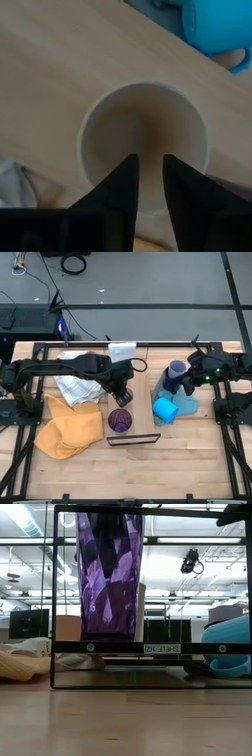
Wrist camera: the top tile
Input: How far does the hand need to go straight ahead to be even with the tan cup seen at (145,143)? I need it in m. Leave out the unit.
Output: 0.090
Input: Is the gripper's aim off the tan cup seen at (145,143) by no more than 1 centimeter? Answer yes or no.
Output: No.
